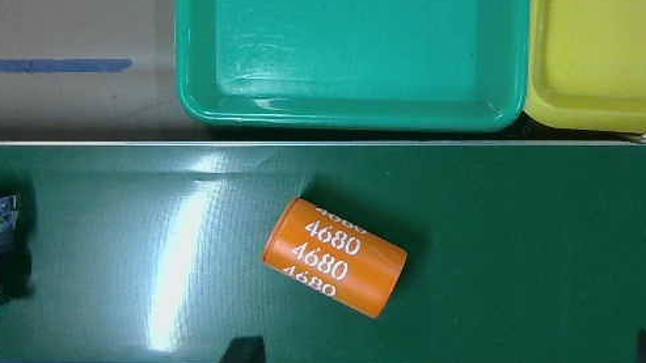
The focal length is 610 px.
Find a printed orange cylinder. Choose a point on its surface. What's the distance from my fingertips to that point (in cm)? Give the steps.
Where the fingertips would meet: at (447, 346), depth ≈ 16.0 cm
Printed orange cylinder: at (323, 250), depth ≈ 37.9 cm
Ahead = object depth - fingertip depth = 37.9 - 16.0 = 21.9 cm
Right of the fingertips ≈ -6.1 cm
Down from the fingertips ≈ 1.9 cm
Distance = √(ahead² + right² + down²) = √(21.9² + (-6.1)² + 1.9²) = 22.8 cm
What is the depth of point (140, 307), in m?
0.409
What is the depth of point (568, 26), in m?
0.449
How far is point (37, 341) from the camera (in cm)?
41.2
